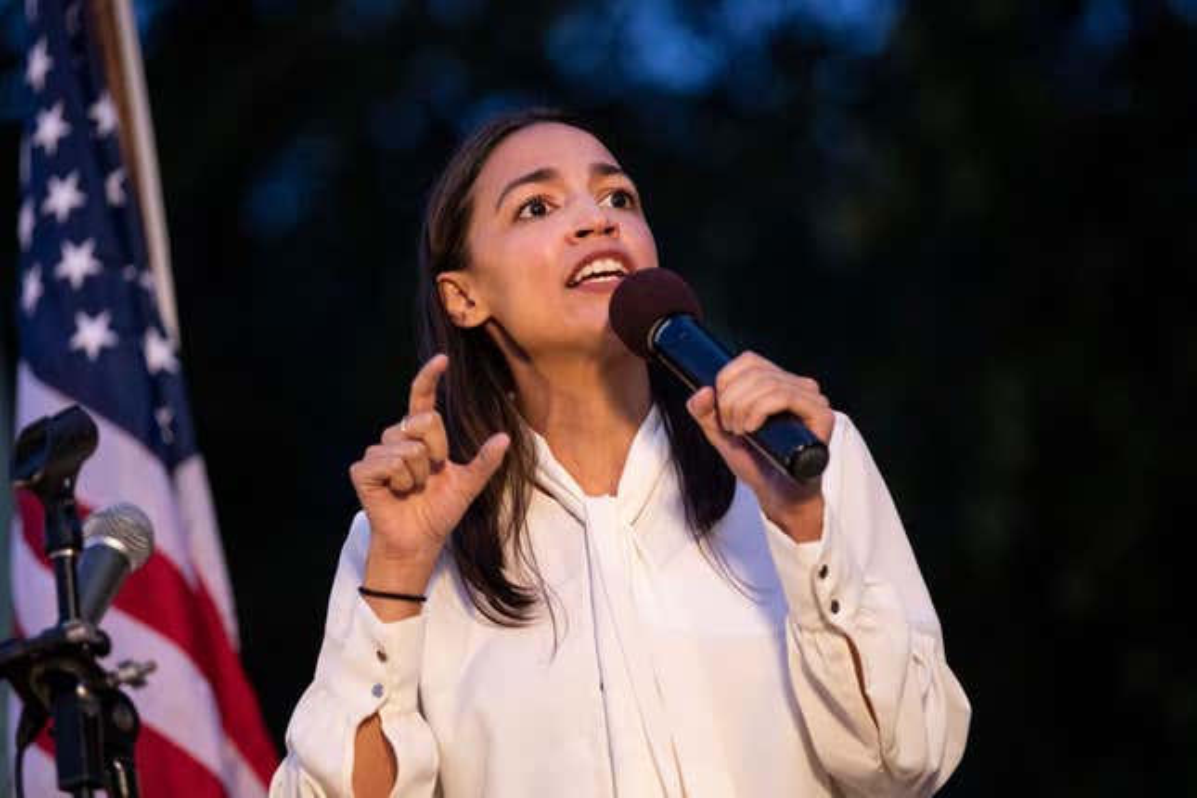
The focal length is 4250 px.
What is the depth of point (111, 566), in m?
6.42
